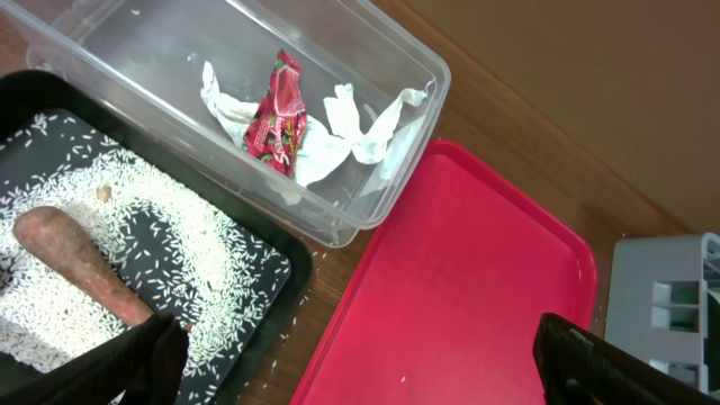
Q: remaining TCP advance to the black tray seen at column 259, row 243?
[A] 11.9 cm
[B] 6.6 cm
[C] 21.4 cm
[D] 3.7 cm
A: C
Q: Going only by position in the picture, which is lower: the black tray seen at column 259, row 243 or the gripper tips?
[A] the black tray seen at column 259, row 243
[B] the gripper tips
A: B
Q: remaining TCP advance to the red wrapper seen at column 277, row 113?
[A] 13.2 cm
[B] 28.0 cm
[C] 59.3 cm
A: B
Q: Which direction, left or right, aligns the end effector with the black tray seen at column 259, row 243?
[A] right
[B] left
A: B
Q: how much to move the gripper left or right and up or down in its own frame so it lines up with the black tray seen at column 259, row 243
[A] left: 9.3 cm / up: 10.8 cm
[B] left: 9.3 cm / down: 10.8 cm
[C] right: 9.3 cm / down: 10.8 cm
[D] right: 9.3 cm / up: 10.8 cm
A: B
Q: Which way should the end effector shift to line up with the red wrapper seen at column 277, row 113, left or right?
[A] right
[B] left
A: B
